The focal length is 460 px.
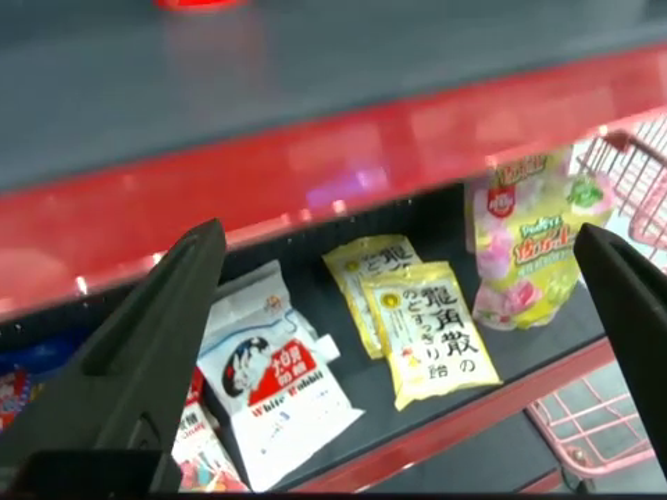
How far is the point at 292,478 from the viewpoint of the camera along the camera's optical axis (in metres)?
0.484

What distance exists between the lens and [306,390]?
0.515 metres

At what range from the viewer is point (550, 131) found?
221 mm

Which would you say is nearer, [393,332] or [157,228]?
[157,228]

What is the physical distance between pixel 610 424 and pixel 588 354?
1.633 feet

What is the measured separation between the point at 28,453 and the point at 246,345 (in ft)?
1.596

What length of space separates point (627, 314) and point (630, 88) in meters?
0.189

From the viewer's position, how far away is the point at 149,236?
0.181 m

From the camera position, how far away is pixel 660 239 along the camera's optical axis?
53.7 cm

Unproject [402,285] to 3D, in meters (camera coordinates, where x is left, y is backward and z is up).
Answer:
(-0.095, -0.620, -0.049)

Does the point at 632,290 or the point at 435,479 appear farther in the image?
the point at 435,479

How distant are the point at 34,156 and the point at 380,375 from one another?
17.88 inches

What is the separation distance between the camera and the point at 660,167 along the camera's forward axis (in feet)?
1.768

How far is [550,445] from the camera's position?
33.69 inches

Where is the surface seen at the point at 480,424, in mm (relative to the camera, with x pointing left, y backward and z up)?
(-182, -547, -216)

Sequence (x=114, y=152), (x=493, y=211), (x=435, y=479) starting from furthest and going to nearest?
(x=435, y=479), (x=493, y=211), (x=114, y=152)

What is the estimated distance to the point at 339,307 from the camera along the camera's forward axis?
24.75 inches

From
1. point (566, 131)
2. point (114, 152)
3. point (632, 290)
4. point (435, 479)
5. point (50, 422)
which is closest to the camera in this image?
point (50, 422)

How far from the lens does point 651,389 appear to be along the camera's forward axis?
3.49 inches

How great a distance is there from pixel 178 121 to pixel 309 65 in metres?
0.068

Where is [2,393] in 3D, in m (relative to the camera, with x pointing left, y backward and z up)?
(0.367, -0.531, -0.160)

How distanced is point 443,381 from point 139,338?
0.494m

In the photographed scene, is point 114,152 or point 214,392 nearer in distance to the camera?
point 114,152
